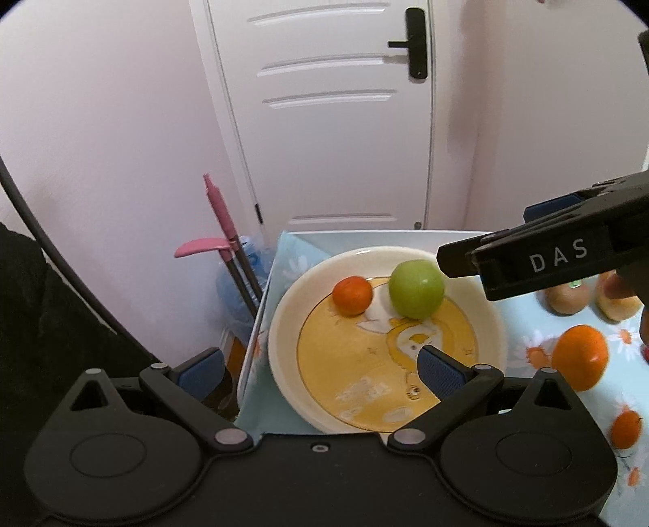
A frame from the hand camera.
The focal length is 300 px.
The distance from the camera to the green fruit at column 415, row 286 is 25.0 cm.
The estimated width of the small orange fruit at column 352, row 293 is 3.7 cm.
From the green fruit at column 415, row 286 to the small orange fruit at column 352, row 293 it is 5.7 cm.
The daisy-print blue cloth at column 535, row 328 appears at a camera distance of 25.1 cm.
